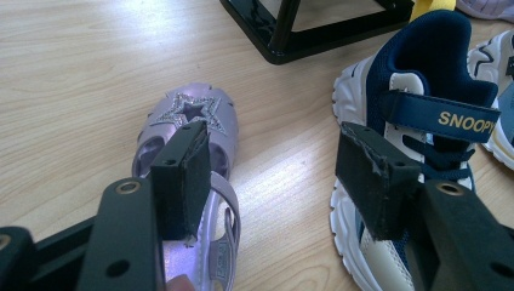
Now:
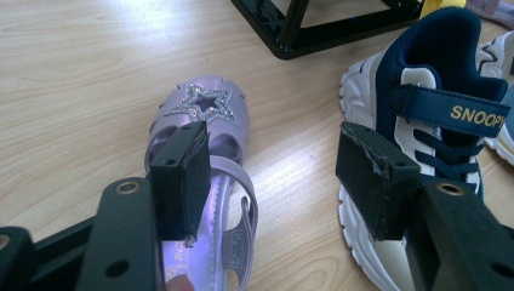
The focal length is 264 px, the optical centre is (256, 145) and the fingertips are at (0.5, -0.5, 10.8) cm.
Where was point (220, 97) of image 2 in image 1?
[206, 106]
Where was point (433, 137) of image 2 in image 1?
[422, 143]
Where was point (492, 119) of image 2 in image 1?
[481, 124]
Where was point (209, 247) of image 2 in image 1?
[195, 258]
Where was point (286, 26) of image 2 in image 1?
[277, 30]
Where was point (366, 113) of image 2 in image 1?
[358, 118]
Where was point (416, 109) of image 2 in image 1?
[403, 115]
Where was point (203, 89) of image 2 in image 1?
[189, 97]
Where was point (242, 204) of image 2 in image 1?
[226, 215]
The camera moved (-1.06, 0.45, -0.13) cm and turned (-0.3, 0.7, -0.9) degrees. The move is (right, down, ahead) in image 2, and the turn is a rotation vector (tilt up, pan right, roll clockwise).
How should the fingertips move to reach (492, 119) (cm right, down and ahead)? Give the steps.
Same point in image 1: (481, 124)
Lens distortion: small
Without the rotation = (481, 124) rotated by (0.3, -0.7, 0.9) degrees = (476, 126)
Shift in x = 476 - 492 = -16 px
Pixels from centre = 476 - 256 = 220 px
Depth = (focal length * move right - pixels from centre * move ahead) / shift = (264 * (-1.06) - 220 * (-0.13)) / (-16) = (-279.84 - (-28.6)) / (-16) = -251.24 / (-16) = 15.7 cm
Right of the camera ~ 14.2 cm
Down from the camera ~ -1.6 cm
Offset = (right, down, depth) - fingertips = (14.2, -1.6, 15.7) - (0.5, -0.5, 10.8) = (13.7, -1.1, 4.9) cm
Between the fingers? no
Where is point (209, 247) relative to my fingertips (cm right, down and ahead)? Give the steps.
Same point in image 1: (195, 258)
Lens distortion: small
Without the rotation = (195, 258) rotated by (0.3, -0.7, 0.9) degrees = (190, 256)
Shift in x = 190 - 209 = -19 px
Pixels from centre = 190 - 256 = -66 px
Depth = (focal length * move right - pixels from centre * move ahead) / shift = (264 * (-1.06) - (-66) * (-0.13)) / (-19) = (-279.84 - 8.58) / (-19) = -288.42 / (-19) = 15.2 cm
Right of the camera = (x - centre x) * depth / focal length = (209 - 256) * 15.2 / 264 = -2.7 cm
Down from the camera = (y - centre y) * depth / focal length = (247 - 145) * 15.2 / 264 = 5.9 cm
Offset = (right, down, depth) - fingertips = (-2.7, 5.9, 15.2) - (0.5, -0.5, 10.8) = (-3.2, 6.4, 4.4) cm
Between the fingers? no
